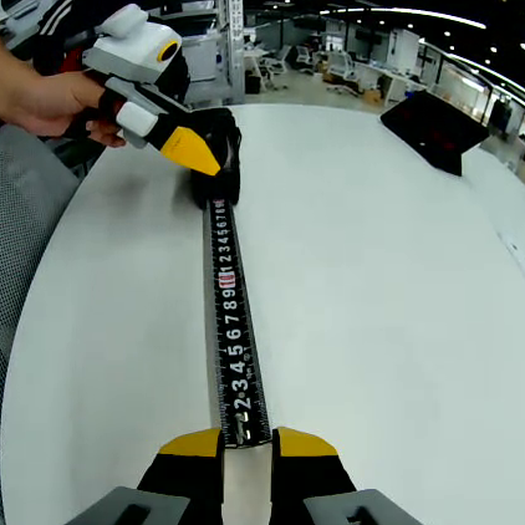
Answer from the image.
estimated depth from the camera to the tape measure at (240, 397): 12.1 cm
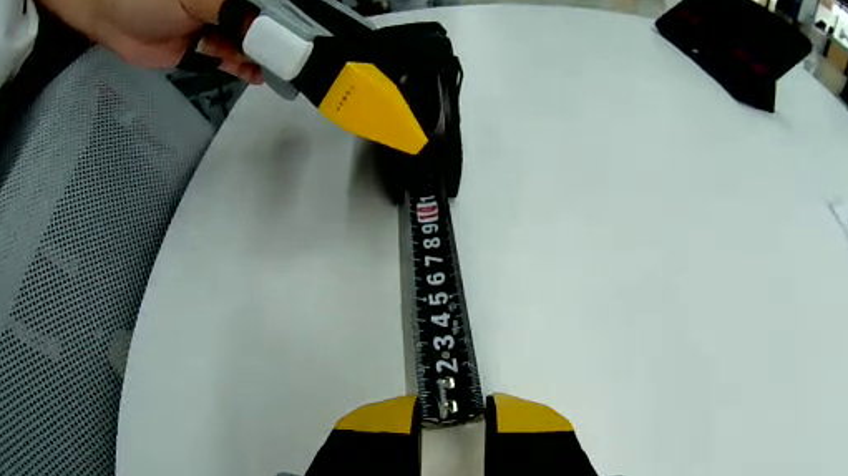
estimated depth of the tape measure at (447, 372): 11.7 cm
